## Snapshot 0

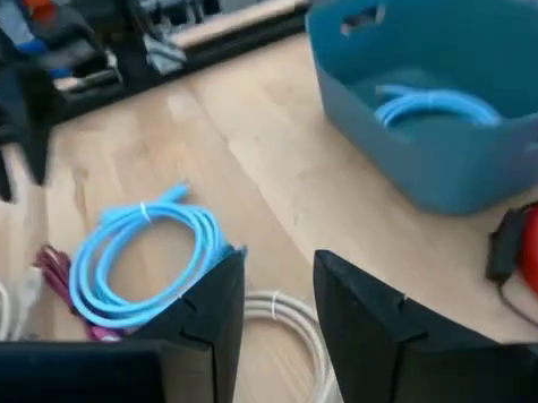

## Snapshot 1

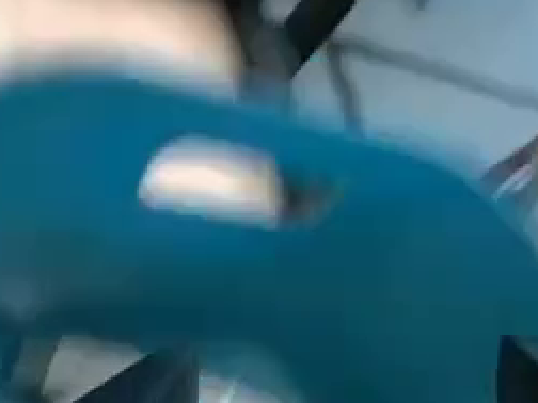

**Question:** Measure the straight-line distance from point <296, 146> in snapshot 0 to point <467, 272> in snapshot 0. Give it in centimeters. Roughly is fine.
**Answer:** 23 cm

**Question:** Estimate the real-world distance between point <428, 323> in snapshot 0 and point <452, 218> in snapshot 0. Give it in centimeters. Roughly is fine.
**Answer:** 32 cm

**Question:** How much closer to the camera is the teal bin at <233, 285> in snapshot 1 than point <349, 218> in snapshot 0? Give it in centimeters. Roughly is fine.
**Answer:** 15 cm

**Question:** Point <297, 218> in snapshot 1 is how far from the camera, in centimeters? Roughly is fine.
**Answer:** 21 cm

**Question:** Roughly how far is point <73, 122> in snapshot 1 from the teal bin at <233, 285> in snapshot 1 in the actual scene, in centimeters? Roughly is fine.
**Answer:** 9 cm

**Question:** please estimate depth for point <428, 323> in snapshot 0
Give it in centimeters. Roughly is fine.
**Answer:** 6 cm

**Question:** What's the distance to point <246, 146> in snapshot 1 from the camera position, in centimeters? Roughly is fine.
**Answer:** 17 cm

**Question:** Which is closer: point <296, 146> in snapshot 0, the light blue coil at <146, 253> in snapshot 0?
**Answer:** the light blue coil at <146, 253> in snapshot 0

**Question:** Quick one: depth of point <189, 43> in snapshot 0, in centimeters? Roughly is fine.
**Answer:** 66 cm

